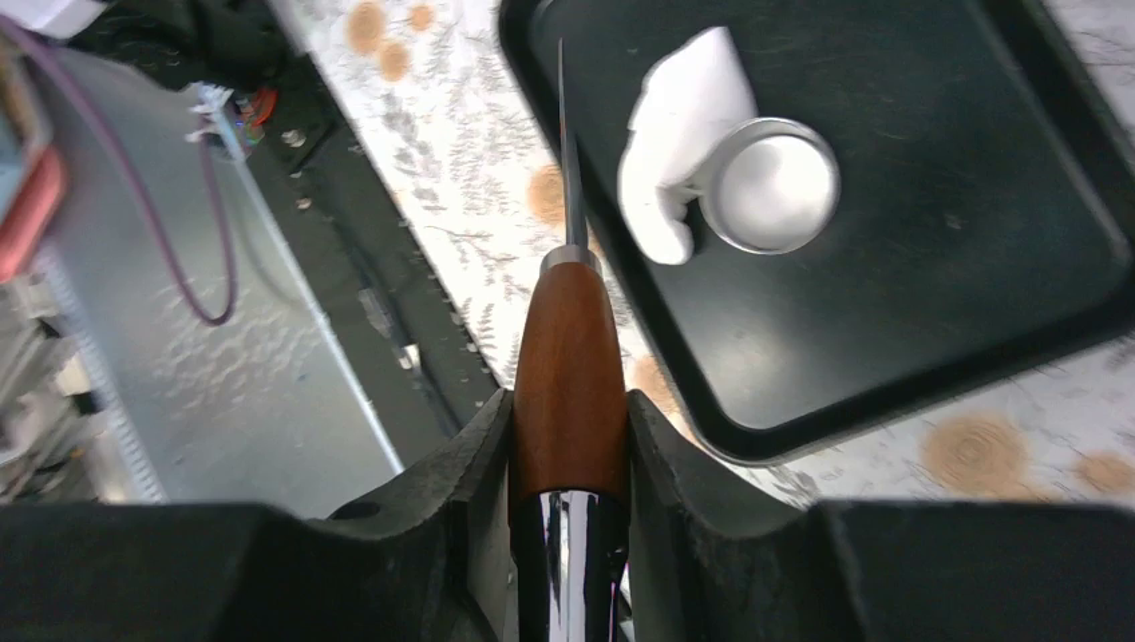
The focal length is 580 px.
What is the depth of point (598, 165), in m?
0.379
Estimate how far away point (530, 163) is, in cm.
40.1
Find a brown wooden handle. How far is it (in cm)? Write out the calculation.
Position in the image: (569, 404)
Opposite edges: (515, 383), (623, 383)
Apparent size = 623 - 515 = 108 px
Physical size ≈ 2.4 cm
Depth = focal length · physical size / apparent size = 580 · 2.4 / 108 = 12.9 cm
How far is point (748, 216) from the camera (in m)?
0.333
